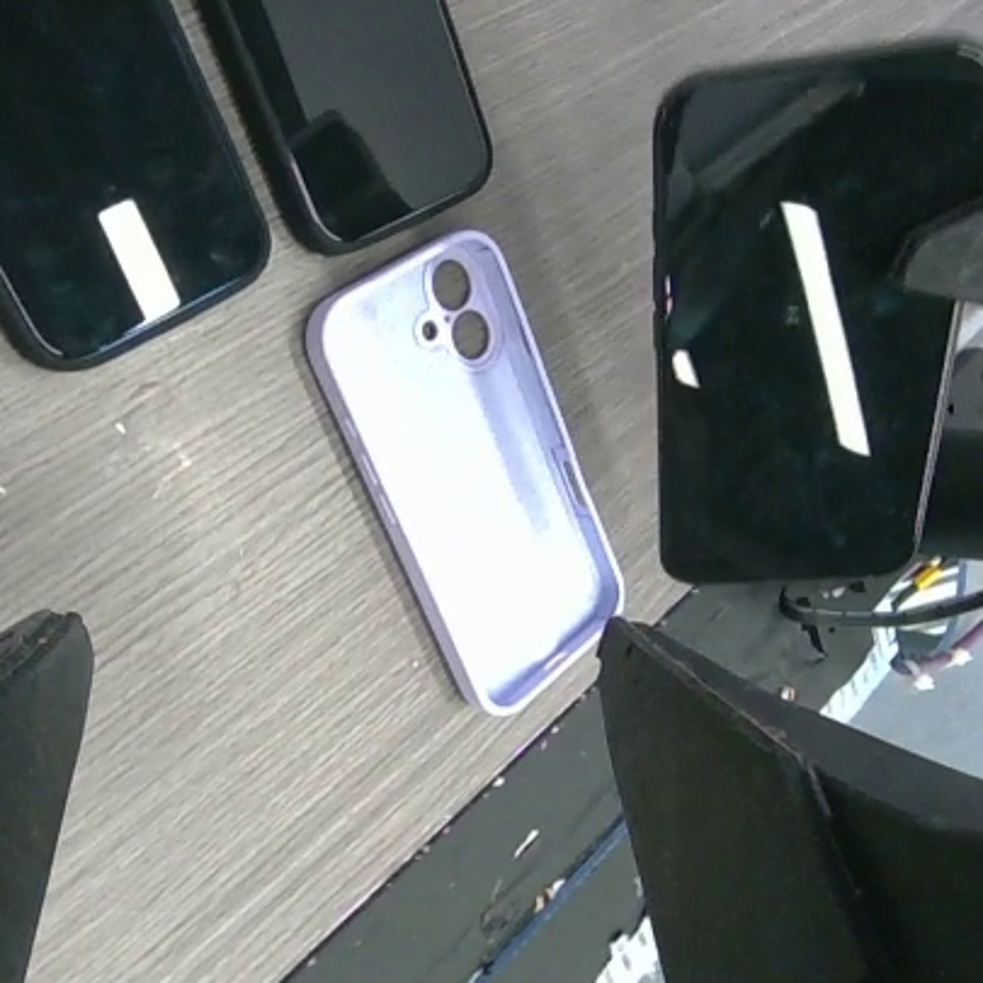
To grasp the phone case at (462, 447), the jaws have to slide right.
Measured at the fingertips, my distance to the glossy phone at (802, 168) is 15 cm.
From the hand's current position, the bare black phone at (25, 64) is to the left.
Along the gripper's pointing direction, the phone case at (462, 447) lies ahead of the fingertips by 14 cm.
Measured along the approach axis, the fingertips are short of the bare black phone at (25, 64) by 14 cm.
